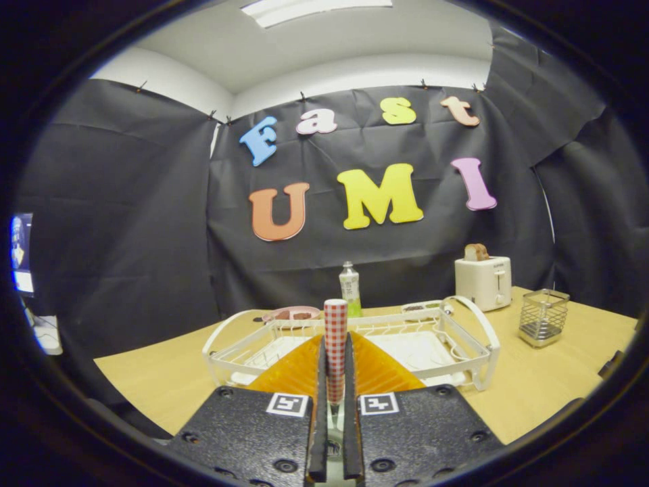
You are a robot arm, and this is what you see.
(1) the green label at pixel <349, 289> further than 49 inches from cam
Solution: no
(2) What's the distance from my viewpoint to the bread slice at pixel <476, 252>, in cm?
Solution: That's 56.7 centimeters.
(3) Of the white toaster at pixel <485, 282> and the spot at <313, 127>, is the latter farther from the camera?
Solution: yes
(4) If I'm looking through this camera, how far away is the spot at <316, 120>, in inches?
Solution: I'd say 40.8 inches.
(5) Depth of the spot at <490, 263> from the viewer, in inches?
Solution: 18.3 inches, roughly.
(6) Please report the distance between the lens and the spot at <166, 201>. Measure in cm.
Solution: The depth is 82.6 centimeters.
